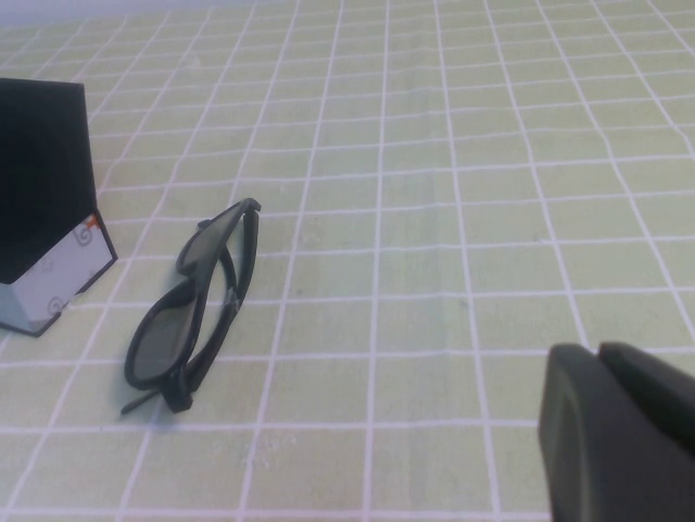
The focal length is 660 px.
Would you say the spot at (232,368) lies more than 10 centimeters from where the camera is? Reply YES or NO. YES
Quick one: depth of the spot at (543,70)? Its depth is about 50.2 centimeters.
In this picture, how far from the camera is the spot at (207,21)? The spot at (207,21) sits about 67.4 centimeters away.
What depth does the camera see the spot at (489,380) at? It's roughly 28.7 centimeters from the lens.
